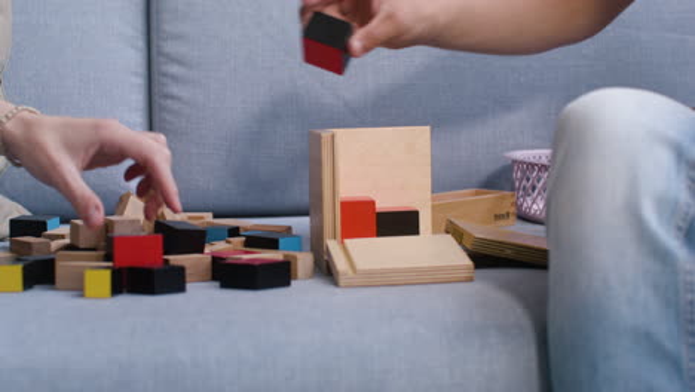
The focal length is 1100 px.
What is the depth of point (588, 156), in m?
0.81
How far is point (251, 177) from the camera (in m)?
1.34
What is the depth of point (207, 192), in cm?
133.1
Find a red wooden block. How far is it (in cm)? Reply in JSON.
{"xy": [137, 251], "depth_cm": 92.4}
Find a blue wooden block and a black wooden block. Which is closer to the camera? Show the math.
Blue wooden block: pixel (272, 241), depth ≈ 102.5 cm
Black wooden block: pixel (254, 273), depth ≈ 91.7 cm
Depths: 91.7 < 102.5
Closer to the camera: black wooden block
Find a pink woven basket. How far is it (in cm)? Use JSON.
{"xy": [530, 181], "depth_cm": 127.1}
